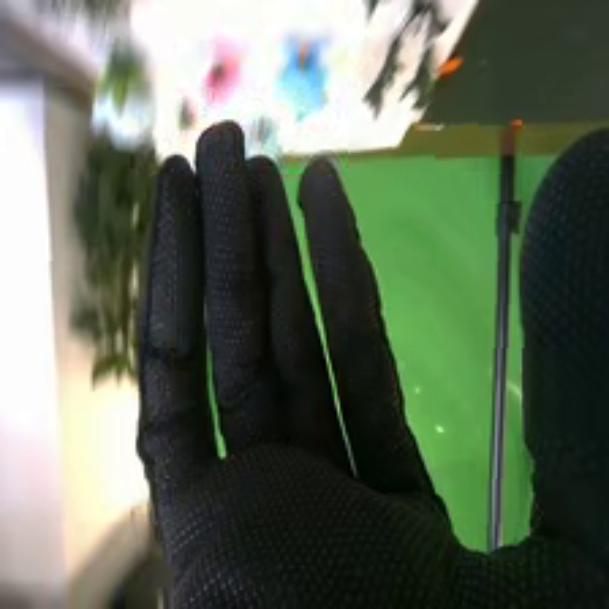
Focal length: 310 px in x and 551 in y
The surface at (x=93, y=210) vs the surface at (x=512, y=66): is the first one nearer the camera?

No

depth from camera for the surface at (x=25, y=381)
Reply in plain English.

About 8.4 ft.

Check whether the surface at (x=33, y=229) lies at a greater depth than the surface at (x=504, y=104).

Yes

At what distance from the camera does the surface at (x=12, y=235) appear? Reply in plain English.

I'd estimate 8.2 ft.

